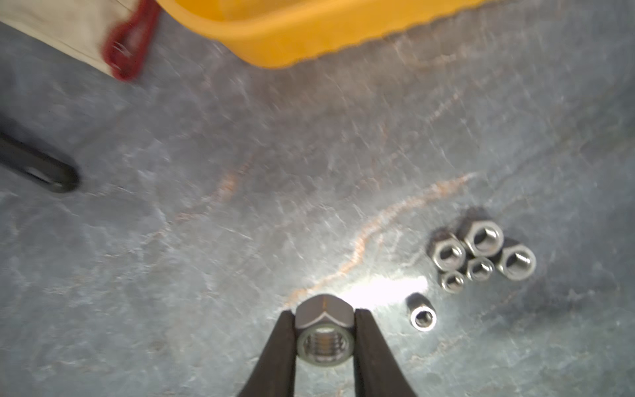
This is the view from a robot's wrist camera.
1. Does the nut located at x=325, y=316 measure wider than 0.4 in? Yes or no?
yes
2. How must the nut located at x=325, y=316 translate in the camera frame (left/right, up/down, forward/back) to arrive where the yellow storage box located at x=276, y=33 is? [inches]
left 0.9 in, up 4.5 in and forward 0.9 in
